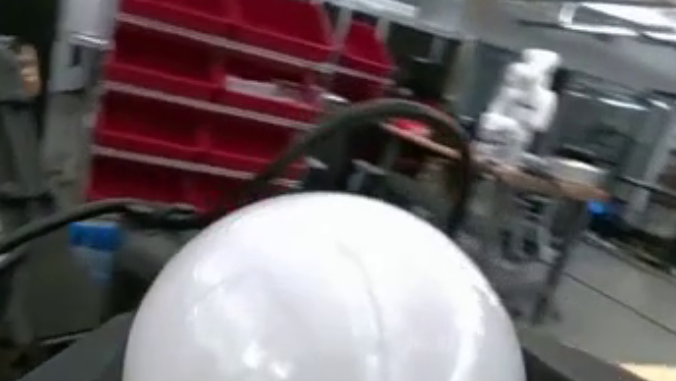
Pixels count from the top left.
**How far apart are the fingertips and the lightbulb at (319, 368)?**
Roughly 3.0 centimeters.

